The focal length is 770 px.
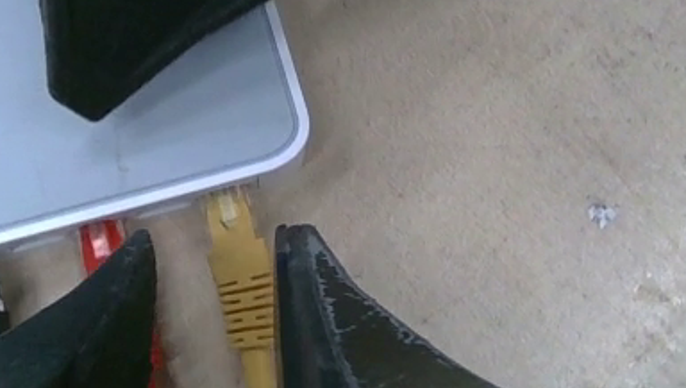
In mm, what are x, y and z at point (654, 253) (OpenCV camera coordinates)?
(73, 13, 191)

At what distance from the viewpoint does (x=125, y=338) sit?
0.10m

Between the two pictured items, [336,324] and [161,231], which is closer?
[336,324]

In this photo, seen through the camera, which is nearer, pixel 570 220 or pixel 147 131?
pixel 147 131

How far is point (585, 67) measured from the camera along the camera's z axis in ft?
0.65

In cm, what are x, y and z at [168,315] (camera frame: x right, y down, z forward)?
(-4.0, 2.8, 17.7)

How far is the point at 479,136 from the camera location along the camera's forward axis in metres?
0.19

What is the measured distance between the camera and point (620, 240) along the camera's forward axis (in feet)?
0.63

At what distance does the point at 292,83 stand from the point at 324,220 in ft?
0.12

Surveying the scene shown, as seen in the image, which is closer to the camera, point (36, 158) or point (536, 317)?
point (36, 158)

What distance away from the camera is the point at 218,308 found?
18.0 centimetres

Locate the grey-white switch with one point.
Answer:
[36, 97]

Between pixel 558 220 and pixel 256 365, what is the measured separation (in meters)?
0.08

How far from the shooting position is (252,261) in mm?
170

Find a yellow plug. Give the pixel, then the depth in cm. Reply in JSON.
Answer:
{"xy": [240, 276], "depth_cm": 17.0}

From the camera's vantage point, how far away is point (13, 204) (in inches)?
6.10

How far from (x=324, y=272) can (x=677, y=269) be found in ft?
0.36

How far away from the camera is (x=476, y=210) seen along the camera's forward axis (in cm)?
18.9

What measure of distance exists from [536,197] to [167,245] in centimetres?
8.9
